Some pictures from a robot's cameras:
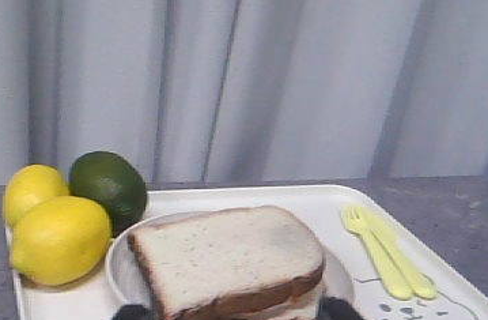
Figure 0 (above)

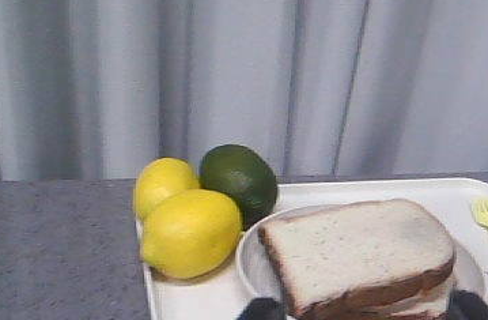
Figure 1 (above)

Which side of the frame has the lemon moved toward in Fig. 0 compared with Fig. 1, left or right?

Left

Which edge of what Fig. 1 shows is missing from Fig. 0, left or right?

Left

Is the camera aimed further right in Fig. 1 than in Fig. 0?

No

